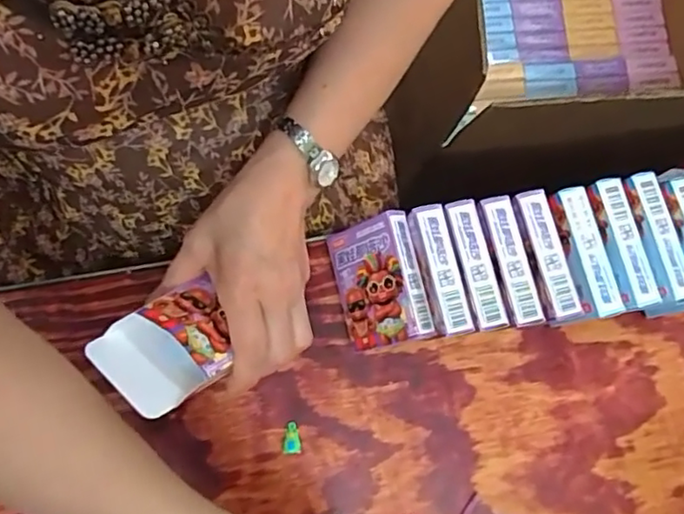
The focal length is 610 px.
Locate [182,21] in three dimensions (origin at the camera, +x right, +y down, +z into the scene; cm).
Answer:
(-6.9, -10.1, 25.6)

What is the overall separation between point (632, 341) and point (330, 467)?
253 millimetres

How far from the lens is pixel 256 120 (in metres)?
0.429

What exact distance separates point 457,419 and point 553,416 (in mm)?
76

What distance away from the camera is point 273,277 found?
37.6cm

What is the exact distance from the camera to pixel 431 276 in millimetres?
426

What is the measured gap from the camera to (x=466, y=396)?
0.480 meters

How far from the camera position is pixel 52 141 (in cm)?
29.4

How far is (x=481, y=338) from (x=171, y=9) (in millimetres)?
340

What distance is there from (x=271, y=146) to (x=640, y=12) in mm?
649

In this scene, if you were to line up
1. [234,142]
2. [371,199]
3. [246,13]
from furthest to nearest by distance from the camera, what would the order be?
[371,199], [234,142], [246,13]

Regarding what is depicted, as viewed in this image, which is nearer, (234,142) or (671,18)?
(234,142)

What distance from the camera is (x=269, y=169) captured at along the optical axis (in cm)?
38.1

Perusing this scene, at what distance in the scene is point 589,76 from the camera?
775mm

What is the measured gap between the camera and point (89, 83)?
0.269 metres

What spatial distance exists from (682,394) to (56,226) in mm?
519

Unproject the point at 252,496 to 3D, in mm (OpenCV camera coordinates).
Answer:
(-66, 174, 457)

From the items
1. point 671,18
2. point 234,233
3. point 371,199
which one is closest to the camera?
point 234,233

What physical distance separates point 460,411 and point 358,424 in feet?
0.255

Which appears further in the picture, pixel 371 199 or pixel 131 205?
pixel 371 199

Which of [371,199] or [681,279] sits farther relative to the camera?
[371,199]

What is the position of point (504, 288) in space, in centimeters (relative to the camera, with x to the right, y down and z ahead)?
(11.2, 2.1, 42.6)

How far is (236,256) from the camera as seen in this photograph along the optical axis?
14.79 inches
